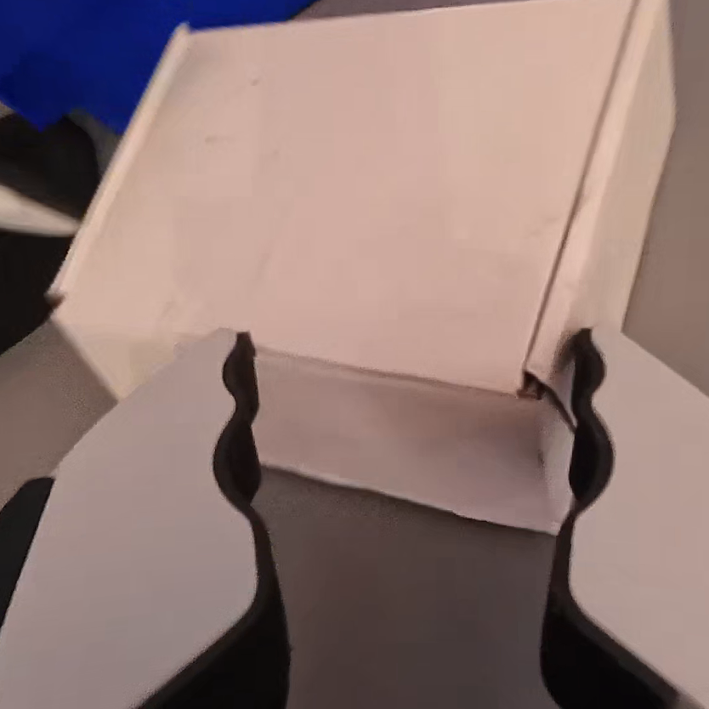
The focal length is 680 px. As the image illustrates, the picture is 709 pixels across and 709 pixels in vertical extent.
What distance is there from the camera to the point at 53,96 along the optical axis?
298 mm

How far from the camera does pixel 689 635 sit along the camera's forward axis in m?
0.066

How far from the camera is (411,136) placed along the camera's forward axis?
0.171m

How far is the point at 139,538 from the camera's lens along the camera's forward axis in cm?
8.4

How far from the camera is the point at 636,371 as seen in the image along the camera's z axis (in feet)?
0.353

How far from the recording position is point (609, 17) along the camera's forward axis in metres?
0.159

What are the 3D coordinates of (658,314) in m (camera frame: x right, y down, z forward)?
(0.084, -0.011, 0.179)

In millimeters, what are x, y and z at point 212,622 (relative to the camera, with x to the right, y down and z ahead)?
(-14, 28, 72)

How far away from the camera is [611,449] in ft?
0.300

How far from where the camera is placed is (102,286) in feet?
0.665

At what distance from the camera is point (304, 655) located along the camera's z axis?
189 mm
